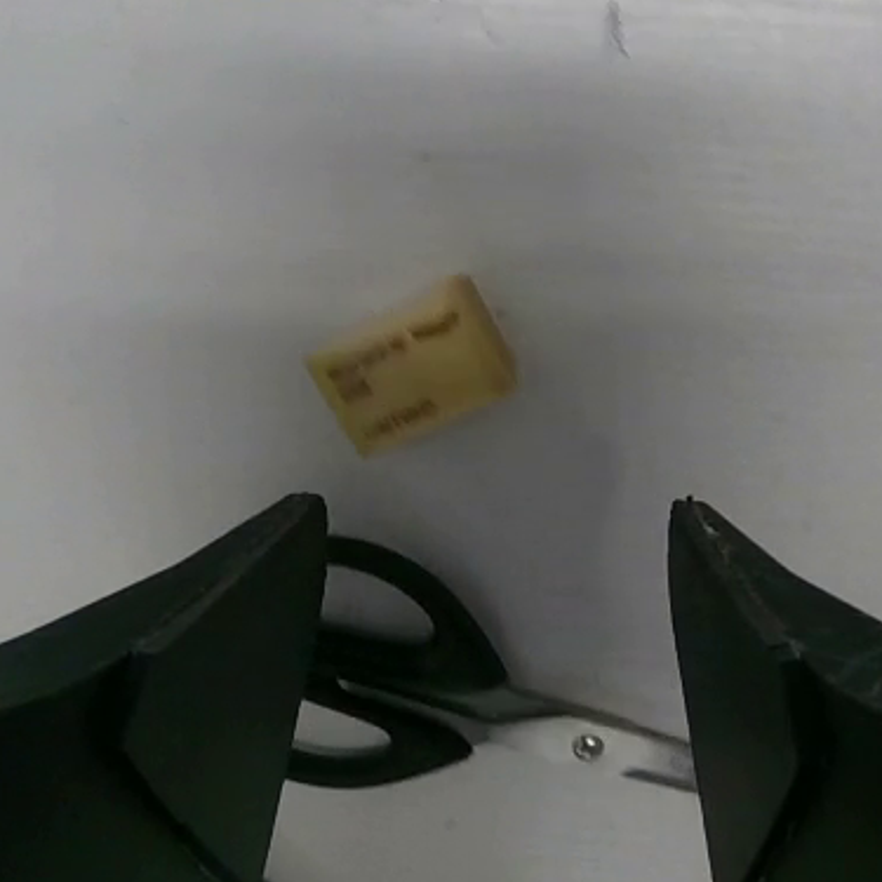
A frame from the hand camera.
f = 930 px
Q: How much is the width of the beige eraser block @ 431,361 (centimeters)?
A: 2.3 centimeters
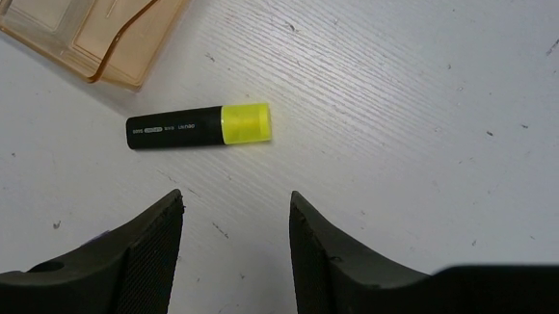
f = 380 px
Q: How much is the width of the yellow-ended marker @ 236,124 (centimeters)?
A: 2.6 centimeters
